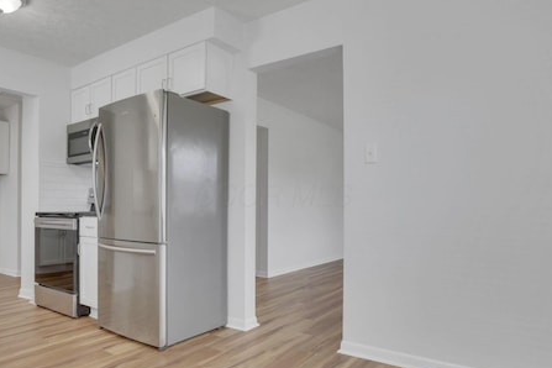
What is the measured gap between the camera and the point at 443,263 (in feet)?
7.04

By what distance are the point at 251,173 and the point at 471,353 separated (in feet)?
6.19

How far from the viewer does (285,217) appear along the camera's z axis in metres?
5.48

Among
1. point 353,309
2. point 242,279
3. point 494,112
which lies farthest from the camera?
point 242,279

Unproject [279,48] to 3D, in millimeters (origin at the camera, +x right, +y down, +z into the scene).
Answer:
(27, -1002, 2887)

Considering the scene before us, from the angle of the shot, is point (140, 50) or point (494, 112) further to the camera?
point (140, 50)

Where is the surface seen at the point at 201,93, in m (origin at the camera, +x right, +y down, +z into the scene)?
(-0.56, -0.69, 2.94)

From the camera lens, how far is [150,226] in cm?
257

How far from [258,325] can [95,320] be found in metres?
1.35

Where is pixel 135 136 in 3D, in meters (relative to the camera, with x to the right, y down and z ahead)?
(-0.99, -0.33, 2.70)

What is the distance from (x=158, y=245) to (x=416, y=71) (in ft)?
6.36

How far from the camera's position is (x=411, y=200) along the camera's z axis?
89.2 inches

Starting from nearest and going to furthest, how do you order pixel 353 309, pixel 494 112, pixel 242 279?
pixel 494 112
pixel 353 309
pixel 242 279

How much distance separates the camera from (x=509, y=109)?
78.8 inches

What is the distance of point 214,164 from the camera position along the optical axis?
9.56ft

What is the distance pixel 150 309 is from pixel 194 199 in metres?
0.79

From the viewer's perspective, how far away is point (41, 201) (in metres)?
3.76

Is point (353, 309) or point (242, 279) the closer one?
point (353, 309)

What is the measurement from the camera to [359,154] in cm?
247

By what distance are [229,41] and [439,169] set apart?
1.79 m

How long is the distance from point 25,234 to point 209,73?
8.43 feet

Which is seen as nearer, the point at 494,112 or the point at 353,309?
the point at 494,112

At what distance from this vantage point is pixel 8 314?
3.28 metres
